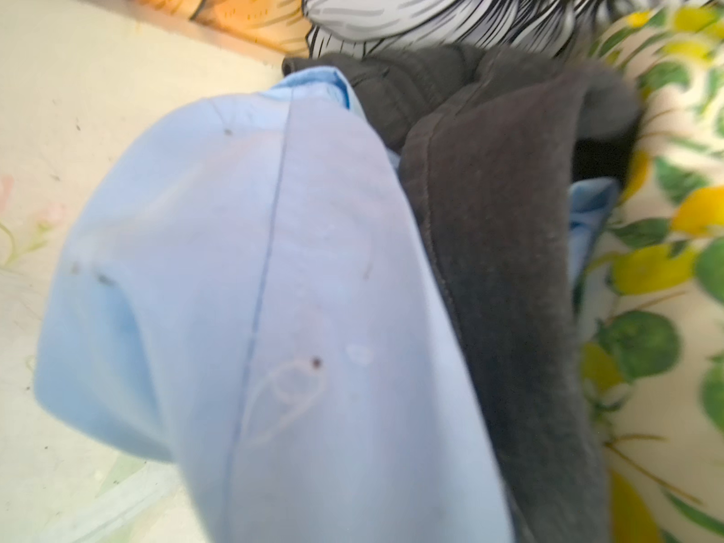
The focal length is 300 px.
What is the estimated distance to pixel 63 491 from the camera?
0.129 metres

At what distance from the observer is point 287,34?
231mm

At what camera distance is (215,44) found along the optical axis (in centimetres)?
20.8

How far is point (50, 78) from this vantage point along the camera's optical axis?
0.528 ft

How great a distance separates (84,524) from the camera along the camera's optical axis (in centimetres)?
13.0

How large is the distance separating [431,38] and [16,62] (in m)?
0.266

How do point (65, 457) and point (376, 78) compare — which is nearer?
point (65, 457)

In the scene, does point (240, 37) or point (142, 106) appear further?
point (240, 37)

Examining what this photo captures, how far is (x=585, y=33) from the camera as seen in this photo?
0.229 meters

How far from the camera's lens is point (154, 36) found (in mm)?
189

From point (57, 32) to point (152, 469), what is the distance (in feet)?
0.789

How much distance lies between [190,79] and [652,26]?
0.290 m

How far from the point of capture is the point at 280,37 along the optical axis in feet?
0.763

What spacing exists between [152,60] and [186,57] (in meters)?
0.021

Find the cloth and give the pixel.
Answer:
[269, 282]

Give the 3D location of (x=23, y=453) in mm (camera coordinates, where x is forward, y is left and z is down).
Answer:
(127, 150, 75)

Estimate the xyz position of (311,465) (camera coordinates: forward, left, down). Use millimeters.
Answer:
(78, 13, 46)

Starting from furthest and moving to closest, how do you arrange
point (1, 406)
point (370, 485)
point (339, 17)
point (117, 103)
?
point (339, 17)
point (117, 103)
point (1, 406)
point (370, 485)
